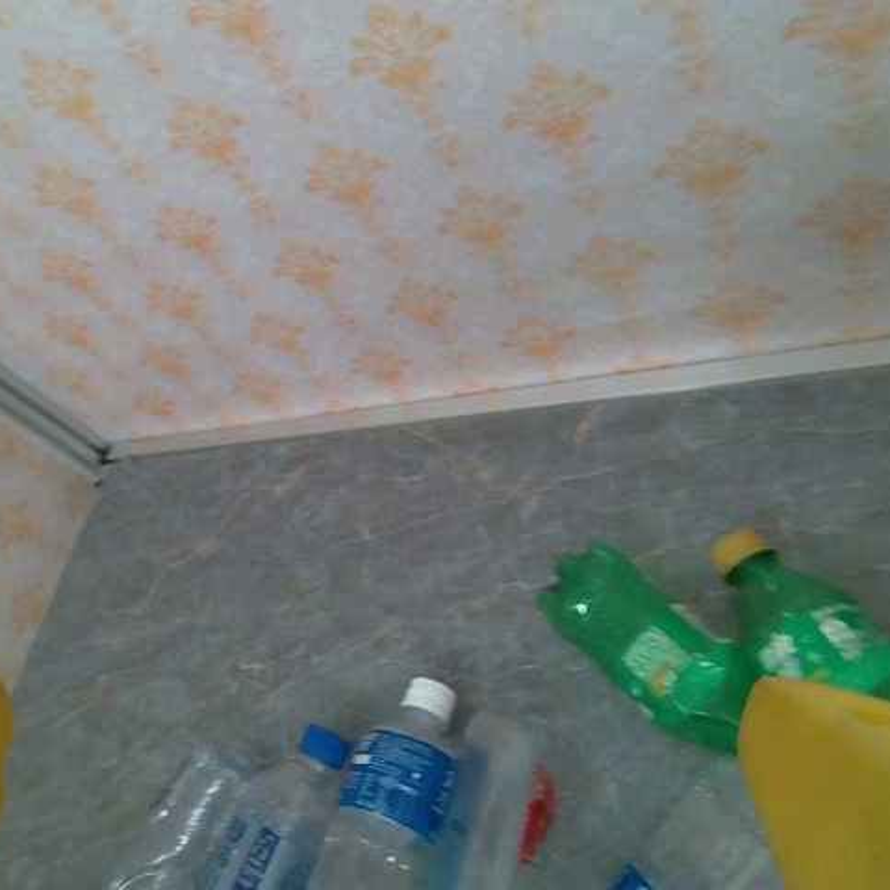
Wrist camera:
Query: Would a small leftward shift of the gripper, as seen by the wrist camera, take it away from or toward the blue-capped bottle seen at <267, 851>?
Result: Toward
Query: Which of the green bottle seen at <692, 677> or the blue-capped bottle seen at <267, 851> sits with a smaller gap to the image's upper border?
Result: The green bottle
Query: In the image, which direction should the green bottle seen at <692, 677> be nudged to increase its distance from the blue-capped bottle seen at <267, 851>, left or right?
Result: Right
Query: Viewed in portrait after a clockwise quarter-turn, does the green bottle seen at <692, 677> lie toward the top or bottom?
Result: Bottom
